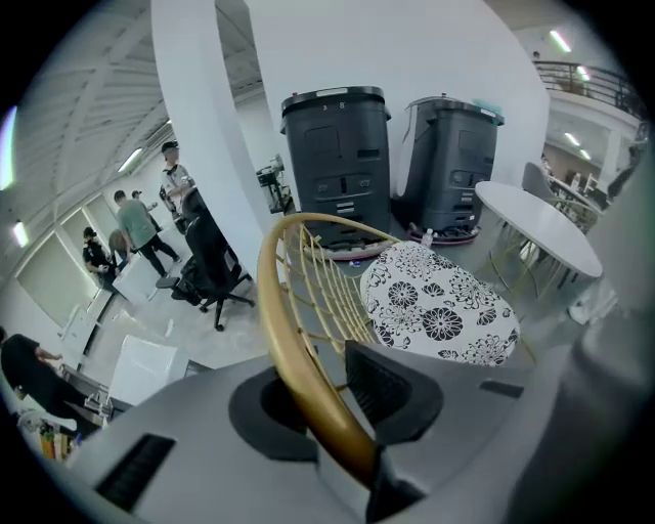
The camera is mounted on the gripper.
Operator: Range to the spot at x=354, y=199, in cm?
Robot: 85.2cm
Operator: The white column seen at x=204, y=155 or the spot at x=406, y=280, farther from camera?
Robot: the white column seen at x=204, y=155
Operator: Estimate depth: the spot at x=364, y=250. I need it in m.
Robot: 1.066m
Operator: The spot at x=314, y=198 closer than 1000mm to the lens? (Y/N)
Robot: Y
